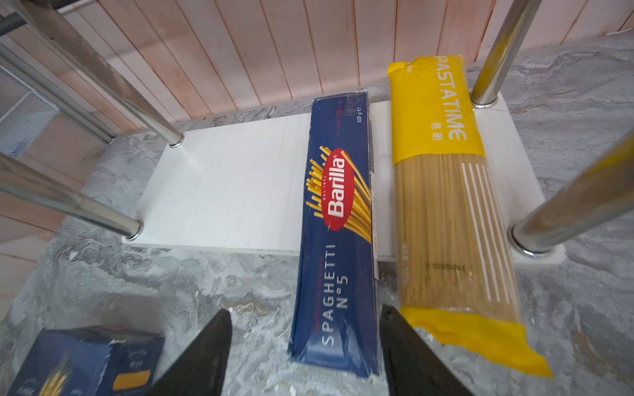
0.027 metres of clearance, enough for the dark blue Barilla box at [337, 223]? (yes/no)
No
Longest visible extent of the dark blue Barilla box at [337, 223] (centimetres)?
27.1 centimetres
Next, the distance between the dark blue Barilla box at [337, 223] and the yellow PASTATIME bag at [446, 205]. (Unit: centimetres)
9.5 centimetres
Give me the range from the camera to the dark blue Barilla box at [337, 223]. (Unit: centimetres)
20.3 centimetres
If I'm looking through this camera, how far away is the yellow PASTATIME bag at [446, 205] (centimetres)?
19.3 centimetres
